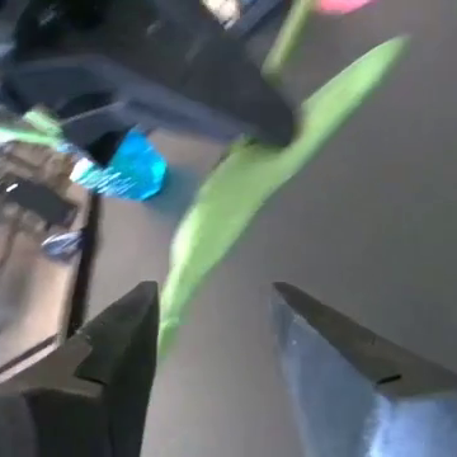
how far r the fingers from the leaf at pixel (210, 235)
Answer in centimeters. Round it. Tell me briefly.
Estimated at 2cm.
